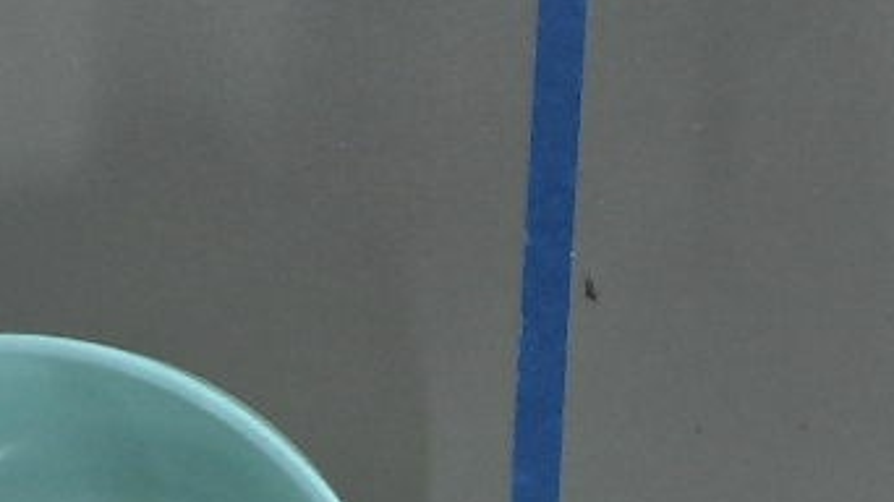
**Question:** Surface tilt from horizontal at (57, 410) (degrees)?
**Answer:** 60

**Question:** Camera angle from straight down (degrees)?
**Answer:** 4

